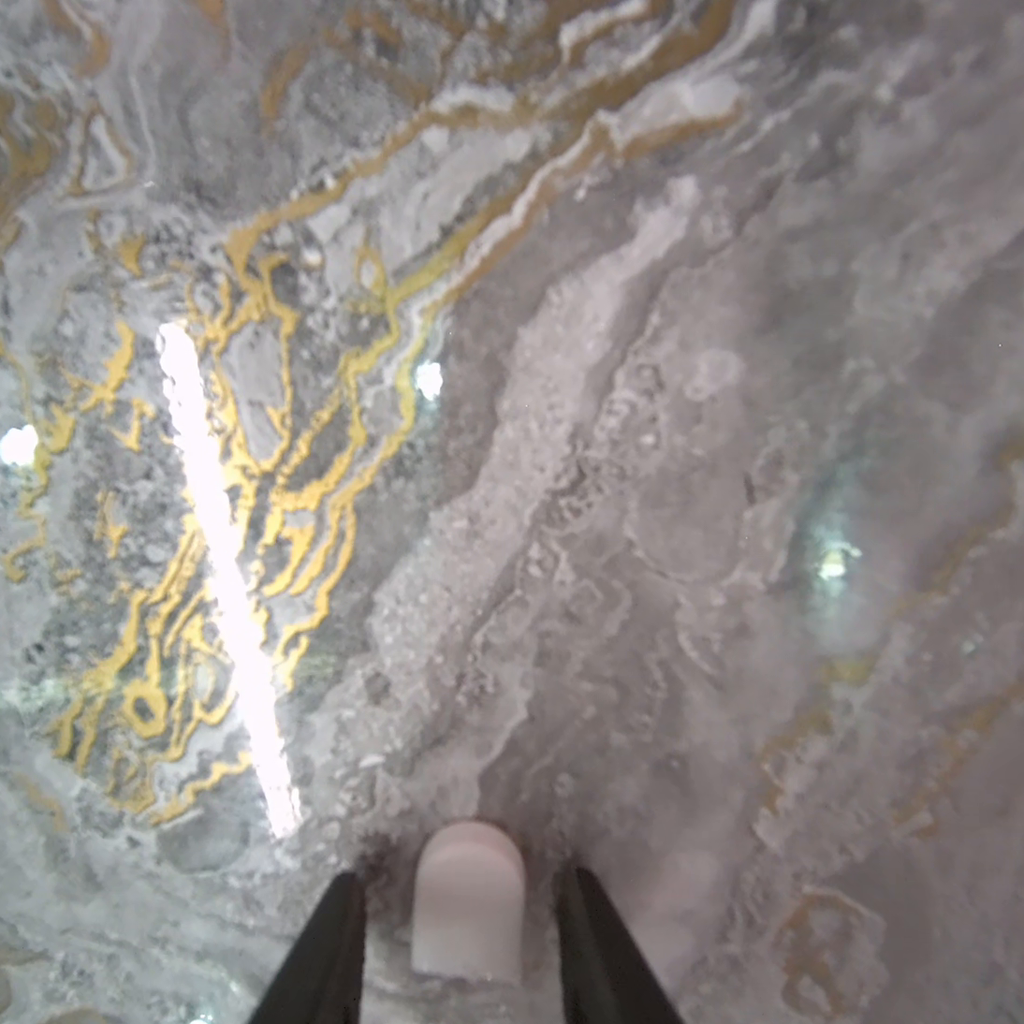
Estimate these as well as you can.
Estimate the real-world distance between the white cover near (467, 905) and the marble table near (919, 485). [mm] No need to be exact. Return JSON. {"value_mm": 80}
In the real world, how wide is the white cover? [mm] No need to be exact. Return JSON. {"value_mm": 16}
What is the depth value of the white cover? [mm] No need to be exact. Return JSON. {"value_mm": 91}
